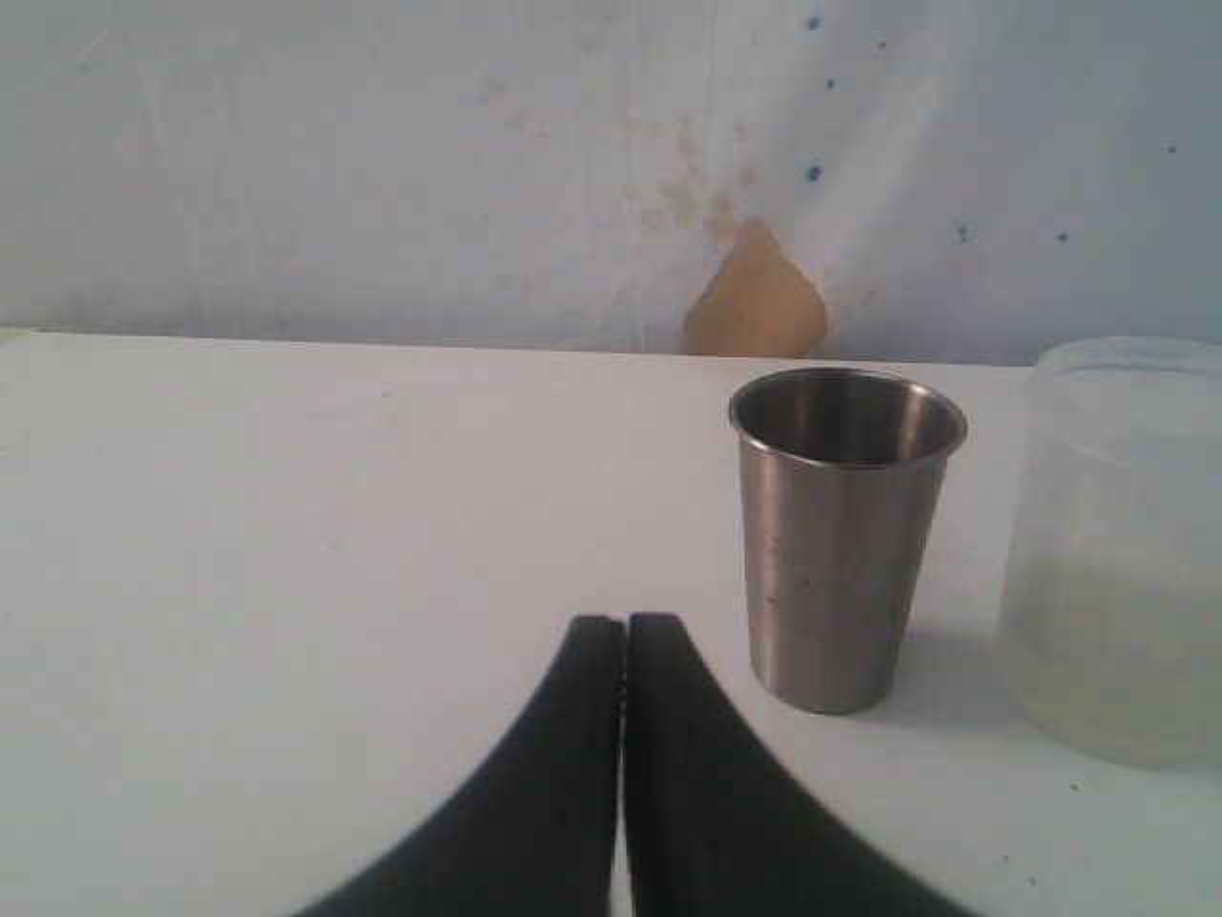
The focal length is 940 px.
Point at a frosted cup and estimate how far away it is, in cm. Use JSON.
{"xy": [1110, 631], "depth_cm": 34.0}
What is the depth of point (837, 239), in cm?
71.9
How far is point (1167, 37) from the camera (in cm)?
63.7
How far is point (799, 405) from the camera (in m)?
0.395
